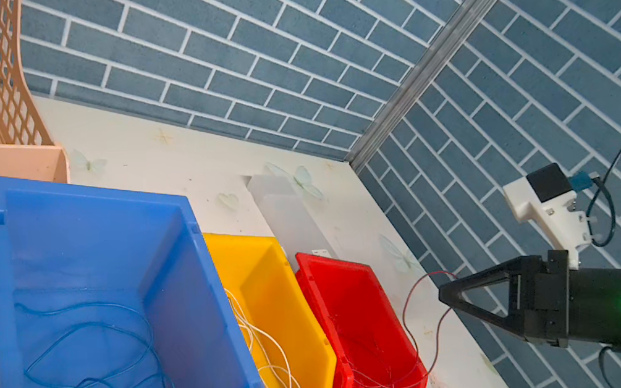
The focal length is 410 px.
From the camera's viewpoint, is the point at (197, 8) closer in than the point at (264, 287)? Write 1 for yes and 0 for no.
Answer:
0
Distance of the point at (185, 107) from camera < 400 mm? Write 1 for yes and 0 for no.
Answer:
0
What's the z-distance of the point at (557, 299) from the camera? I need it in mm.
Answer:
340 mm
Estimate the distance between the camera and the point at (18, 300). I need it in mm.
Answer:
305 mm
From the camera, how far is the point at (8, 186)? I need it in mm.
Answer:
252 mm
